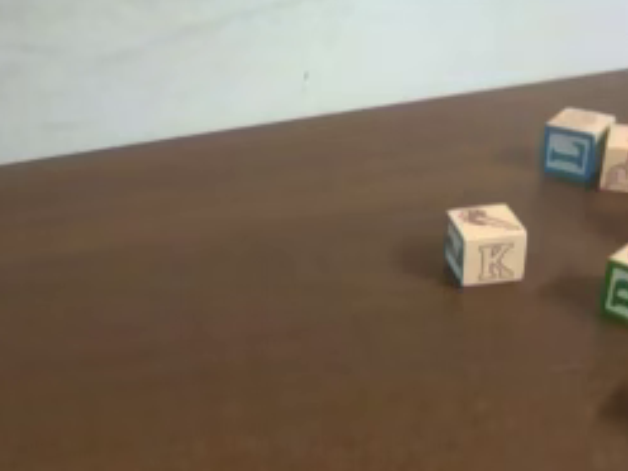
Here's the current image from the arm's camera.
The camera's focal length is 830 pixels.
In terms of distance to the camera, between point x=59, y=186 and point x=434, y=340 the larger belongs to point x=59, y=186.
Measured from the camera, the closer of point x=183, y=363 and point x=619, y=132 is point x=183, y=363.
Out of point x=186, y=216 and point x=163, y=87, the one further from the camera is point x=163, y=87.
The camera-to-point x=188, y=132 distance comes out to 62.5 cm.
